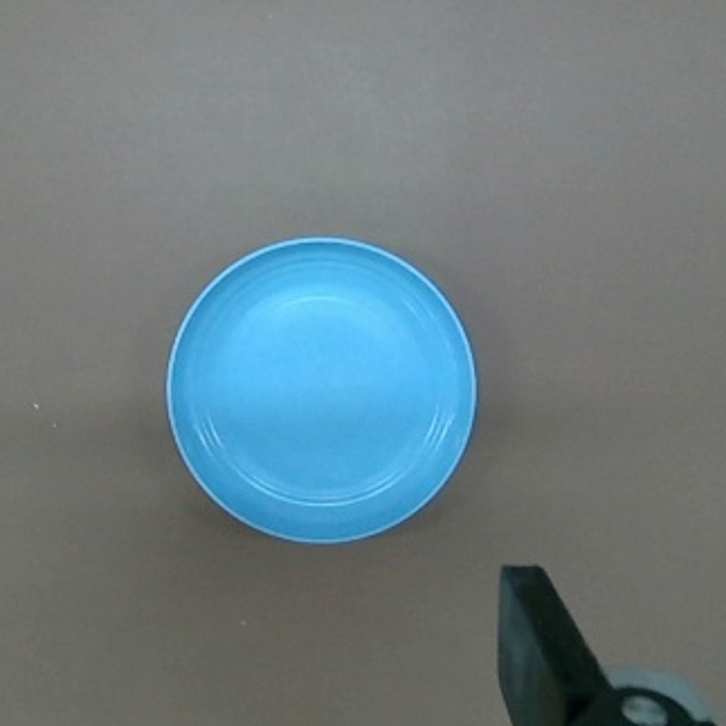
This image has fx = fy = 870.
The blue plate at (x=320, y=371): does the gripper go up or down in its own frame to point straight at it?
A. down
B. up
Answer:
A
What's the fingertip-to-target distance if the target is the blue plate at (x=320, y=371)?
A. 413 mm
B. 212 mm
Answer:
A
